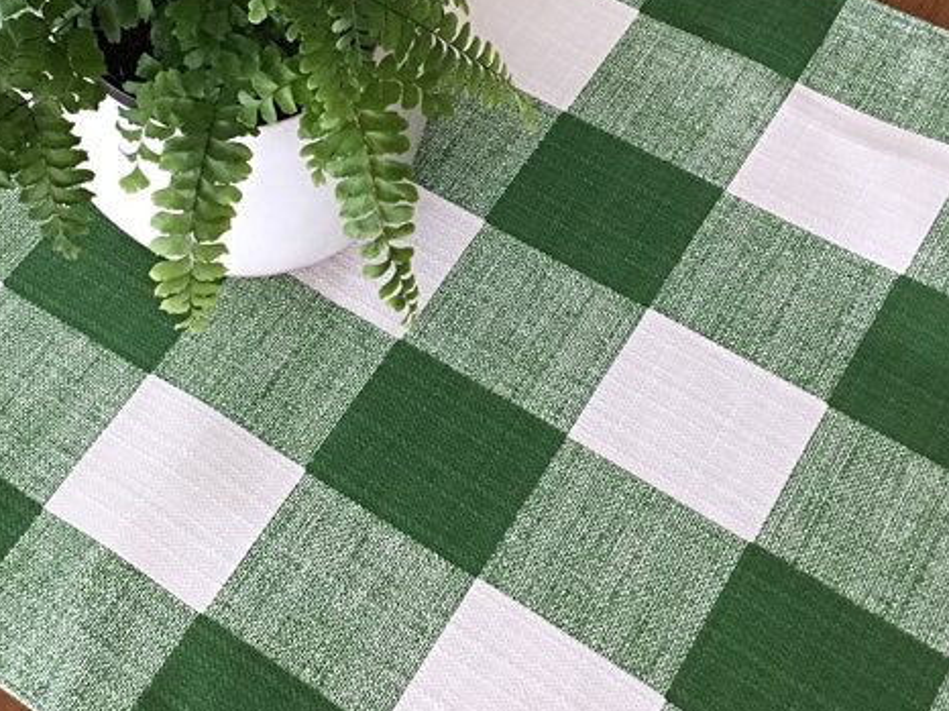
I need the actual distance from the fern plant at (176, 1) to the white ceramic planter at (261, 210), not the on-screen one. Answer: 8.4 cm
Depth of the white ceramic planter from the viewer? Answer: 62.6 cm
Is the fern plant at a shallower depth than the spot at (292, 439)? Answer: yes
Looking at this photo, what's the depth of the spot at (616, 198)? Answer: 68.9 cm
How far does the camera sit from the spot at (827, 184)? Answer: 68.8 cm
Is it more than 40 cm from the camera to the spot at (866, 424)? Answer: yes
